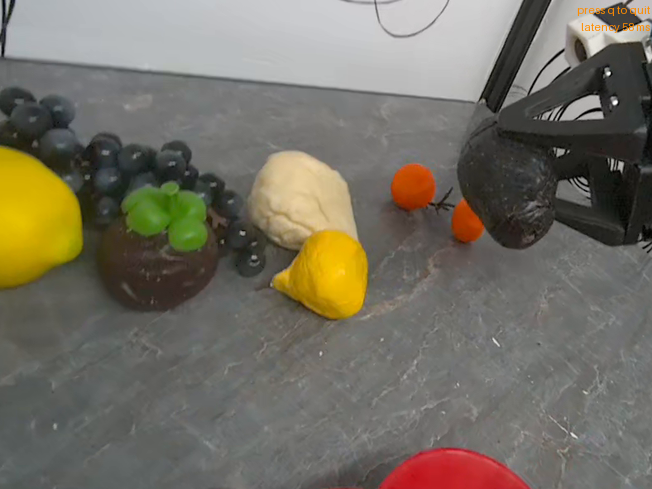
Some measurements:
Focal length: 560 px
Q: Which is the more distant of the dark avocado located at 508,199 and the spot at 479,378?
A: The spot at 479,378.
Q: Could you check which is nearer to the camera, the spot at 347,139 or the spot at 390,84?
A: The spot at 347,139.
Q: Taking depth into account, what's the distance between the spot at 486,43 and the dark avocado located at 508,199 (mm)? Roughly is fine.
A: Roughly 633 millimeters.
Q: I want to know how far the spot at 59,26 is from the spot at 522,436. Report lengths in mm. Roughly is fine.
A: Roughly 528 millimeters.
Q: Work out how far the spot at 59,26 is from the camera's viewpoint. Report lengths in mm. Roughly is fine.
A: Roughly 592 millimeters.
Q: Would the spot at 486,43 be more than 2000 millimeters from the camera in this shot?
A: No.
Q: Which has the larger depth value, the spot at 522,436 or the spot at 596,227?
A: The spot at 522,436.
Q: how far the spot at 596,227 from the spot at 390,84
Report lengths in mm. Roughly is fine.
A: Roughly 530 millimeters.
